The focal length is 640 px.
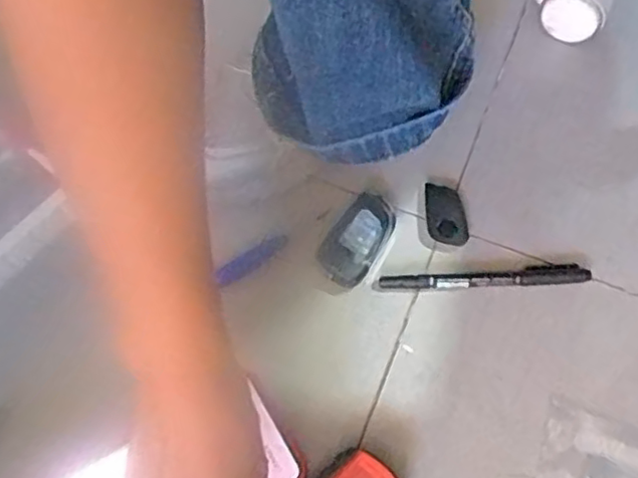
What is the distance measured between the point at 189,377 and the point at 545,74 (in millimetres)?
365

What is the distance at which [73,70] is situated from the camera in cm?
22.7

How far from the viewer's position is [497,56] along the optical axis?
19.67 inches

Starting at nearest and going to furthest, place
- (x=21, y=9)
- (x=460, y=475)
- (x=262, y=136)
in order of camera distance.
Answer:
(x=21, y=9) < (x=460, y=475) < (x=262, y=136)

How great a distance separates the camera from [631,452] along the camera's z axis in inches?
14.87

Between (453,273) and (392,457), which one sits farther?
(453,273)

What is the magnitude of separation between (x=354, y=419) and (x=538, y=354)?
12.4cm

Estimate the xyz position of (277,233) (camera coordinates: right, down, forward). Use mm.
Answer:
(-27, -4, 432)

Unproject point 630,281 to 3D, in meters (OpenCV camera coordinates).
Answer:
(0.210, 0.029, 0.421)

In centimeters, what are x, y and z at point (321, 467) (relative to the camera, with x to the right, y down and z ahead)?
(0.1, 13.4, 37.5)

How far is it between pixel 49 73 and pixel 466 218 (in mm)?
296

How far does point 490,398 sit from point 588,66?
279mm

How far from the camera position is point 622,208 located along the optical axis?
0.44 m

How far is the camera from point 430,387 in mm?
395

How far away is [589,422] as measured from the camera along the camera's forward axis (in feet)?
1.26

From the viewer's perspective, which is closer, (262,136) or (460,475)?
(460,475)

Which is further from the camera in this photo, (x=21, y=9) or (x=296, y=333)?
(x=296, y=333)

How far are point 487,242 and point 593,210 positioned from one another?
0.267 feet

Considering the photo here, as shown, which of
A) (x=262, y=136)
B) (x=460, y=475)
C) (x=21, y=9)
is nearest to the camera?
(x=21, y=9)

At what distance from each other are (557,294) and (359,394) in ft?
0.48

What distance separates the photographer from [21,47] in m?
0.22

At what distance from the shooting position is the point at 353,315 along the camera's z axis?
0.42 m

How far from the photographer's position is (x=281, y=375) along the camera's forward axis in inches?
15.87
